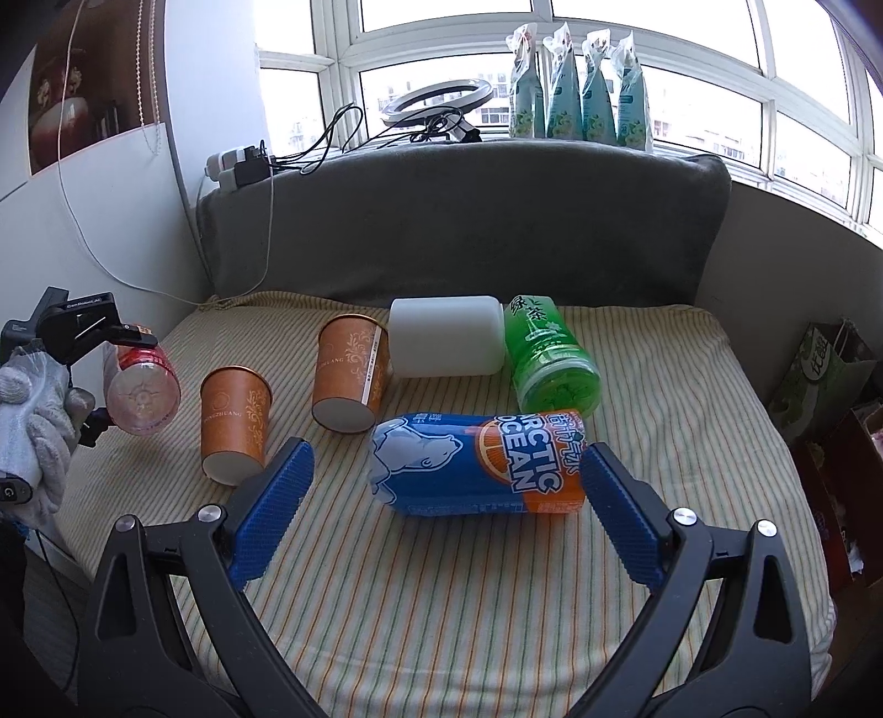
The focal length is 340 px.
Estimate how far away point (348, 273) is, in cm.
47.1
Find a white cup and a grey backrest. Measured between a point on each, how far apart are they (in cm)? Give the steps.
White cup: pixel (436, 335), depth ~ 27.9 cm
Grey backrest: pixel (578, 222), depth ~ 37.4 cm
Gap across the image ~ 22.2 cm
Depth gap = 37.4 - 27.9 = 9.5 cm
Straight-line distance = sqrt(gap across the image**2 + depth gap**2) = sqrt(22.2**2 + 9.5**2) = 24.1 cm
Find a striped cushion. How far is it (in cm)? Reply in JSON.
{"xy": [391, 614], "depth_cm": 15.1}
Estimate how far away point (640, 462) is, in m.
0.212
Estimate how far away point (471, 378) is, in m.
0.316
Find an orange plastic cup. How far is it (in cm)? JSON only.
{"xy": [237, 397], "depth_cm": 23.5}
